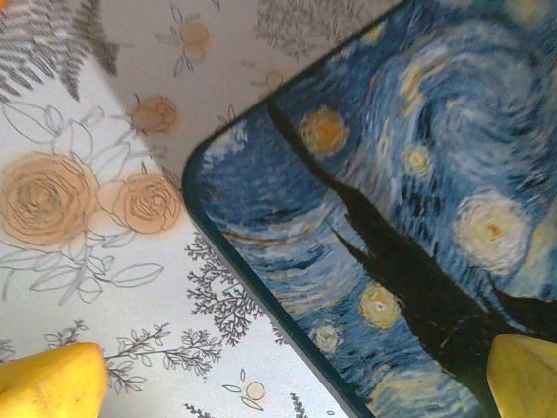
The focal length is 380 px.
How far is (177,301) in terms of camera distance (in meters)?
0.16

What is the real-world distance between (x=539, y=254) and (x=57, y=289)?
0.559 ft

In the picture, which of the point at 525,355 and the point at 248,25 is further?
the point at 248,25

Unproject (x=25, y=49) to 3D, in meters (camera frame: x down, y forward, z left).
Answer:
(-0.069, 0.169, 0.110)

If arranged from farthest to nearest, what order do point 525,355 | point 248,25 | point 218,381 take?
point 248,25
point 218,381
point 525,355

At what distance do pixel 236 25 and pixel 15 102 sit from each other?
0.341ft

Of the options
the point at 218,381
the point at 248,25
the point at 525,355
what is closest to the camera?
the point at 525,355

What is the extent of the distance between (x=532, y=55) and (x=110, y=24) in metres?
0.17

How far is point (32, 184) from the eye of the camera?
0.521 feet

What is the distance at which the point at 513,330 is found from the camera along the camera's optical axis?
10.2 centimetres

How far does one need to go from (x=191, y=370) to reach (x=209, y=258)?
46 mm

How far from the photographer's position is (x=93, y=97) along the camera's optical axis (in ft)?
0.56

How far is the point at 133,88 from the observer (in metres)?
0.17

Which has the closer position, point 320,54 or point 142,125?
point 142,125

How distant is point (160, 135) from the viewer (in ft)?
0.56

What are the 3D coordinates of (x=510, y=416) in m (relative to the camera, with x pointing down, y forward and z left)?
(0.047, 0.083, -0.052)

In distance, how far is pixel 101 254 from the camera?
15.8cm

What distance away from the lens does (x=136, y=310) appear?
15.6 cm

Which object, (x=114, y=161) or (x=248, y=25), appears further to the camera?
(x=248, y=25)

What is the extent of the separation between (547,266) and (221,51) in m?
0.16

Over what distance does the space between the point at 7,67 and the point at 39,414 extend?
6.05 inches

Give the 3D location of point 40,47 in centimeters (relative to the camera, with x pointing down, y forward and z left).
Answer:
(-7.0, 17.1, 10.4)

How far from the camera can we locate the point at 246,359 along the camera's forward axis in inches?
6.25
